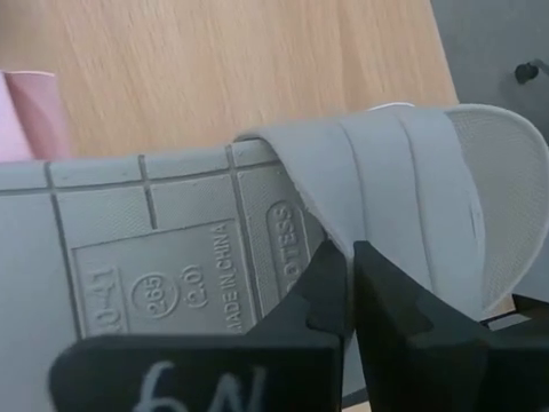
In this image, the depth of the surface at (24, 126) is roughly 28.8 cm.
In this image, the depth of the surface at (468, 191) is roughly 13.2 cm.
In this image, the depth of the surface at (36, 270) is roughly 11.2 cm.
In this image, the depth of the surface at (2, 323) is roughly 11.1 cm.
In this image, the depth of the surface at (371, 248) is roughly 9.9 cm.
